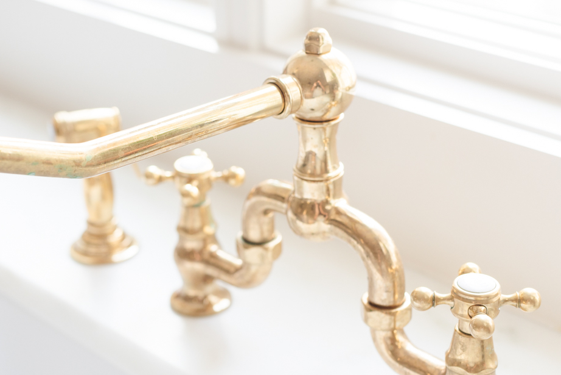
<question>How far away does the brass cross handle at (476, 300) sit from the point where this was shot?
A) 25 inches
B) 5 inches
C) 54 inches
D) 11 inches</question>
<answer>A) 25 inches</answer>
